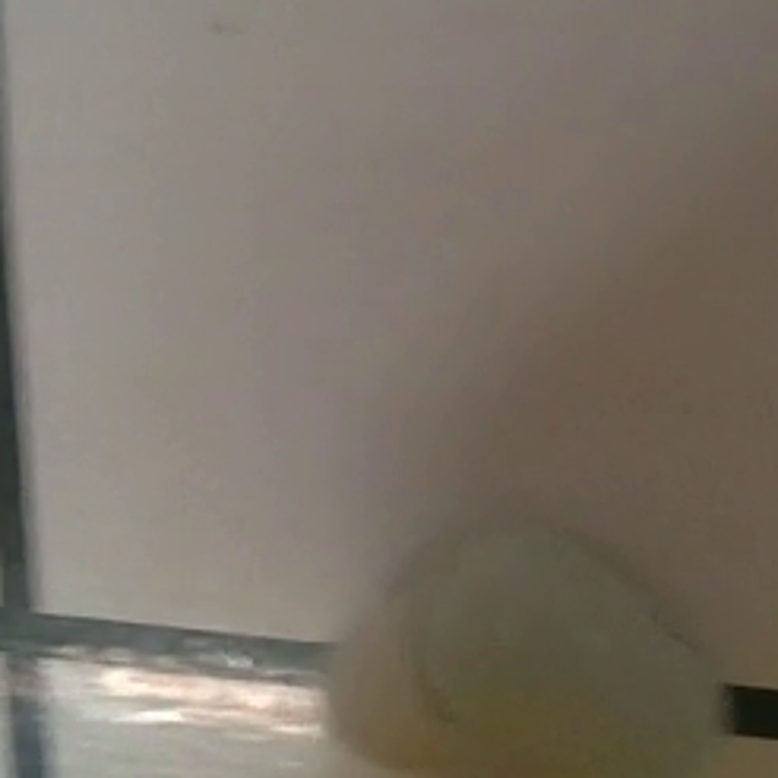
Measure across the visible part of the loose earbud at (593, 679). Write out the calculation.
True size: about 2.8 cm
Edges: (359, 620), (727, 714)
Apparent size = sqrt((727 - 359)^2 + (714 - 620)^2) = 380 px
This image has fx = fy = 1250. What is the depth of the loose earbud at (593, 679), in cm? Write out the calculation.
Distance = focal length * true size / apparent size = 1250 * 2.8 / 380 = 9.2 cm
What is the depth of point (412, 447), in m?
0.092
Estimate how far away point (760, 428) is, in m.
0.086
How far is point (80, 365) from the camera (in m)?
0.096
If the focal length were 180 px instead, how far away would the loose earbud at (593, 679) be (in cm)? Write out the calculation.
Distance = focal length * true size / apparent size = 180 * 2.8 / 380 = 1.3 cm
